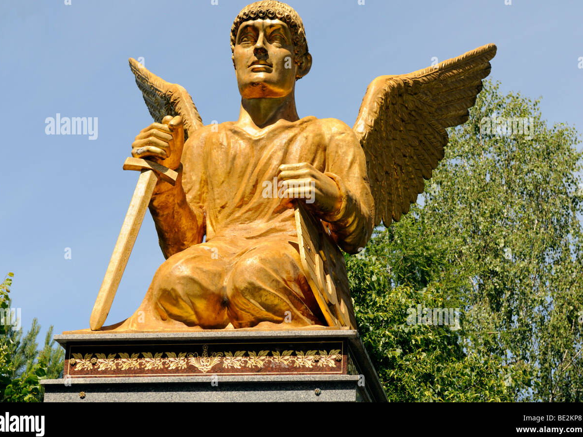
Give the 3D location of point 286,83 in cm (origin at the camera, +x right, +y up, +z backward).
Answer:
(-4, 117, -814)

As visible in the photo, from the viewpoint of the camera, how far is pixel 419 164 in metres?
9.68

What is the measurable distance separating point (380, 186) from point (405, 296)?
30.8ft

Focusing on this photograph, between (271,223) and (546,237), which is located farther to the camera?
(546,237)

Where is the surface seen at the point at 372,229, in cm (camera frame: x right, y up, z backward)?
(69, -9, -797)

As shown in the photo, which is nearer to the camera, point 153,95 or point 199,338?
point 199,338

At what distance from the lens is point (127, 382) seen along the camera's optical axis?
21.5 ft

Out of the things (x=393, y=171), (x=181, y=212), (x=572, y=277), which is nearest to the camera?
(x=181, y=212)

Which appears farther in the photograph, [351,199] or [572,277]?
[572,277]

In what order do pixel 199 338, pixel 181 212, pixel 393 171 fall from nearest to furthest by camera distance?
pixel 199 338, pixel 181 212, pixel 393 171

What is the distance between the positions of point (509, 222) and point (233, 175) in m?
17.5

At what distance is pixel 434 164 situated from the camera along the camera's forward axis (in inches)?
384

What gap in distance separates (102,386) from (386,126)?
3.93m

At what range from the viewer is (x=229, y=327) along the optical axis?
6952 millimetres

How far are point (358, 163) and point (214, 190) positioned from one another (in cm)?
123

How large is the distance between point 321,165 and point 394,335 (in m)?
10.5

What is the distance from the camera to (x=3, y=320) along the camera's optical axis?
14.5 meters

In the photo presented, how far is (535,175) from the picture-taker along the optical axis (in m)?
24.9

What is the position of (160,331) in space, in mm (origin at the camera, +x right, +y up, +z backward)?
(-939, -809, -6728)

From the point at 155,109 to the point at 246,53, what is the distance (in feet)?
7.14

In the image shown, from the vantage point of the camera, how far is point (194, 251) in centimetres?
721

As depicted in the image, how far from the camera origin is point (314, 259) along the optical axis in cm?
709

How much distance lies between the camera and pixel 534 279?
23622mm
